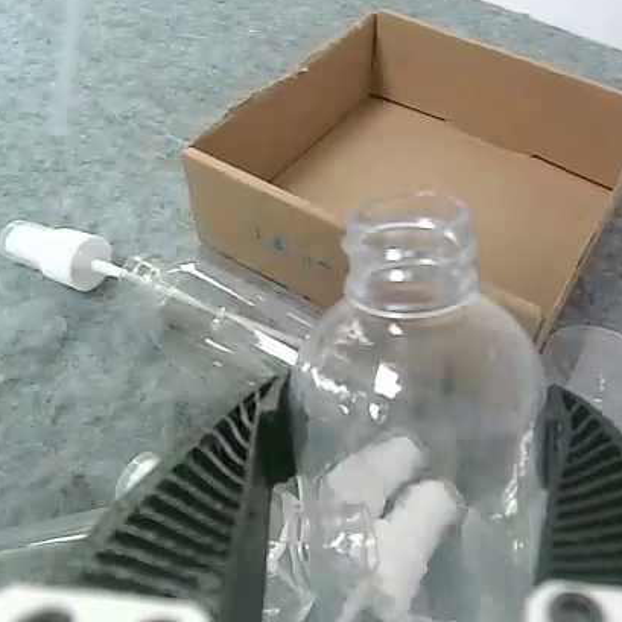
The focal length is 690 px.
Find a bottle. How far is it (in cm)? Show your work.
Position in the image: (415, 356)
Endpoints: (292, 405), (539, 405)
Size in pixels = 539 − 292 = 247 px
True size ≈ 4.3 cm
Depth = focal length × true size / size in pixels = 690 × 4.3 / 247 = 12.0 cm
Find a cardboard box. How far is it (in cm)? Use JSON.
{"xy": [405, 105], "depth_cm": 38.9}
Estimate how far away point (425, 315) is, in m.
0.12
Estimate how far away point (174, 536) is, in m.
0.09
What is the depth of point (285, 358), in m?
0.26
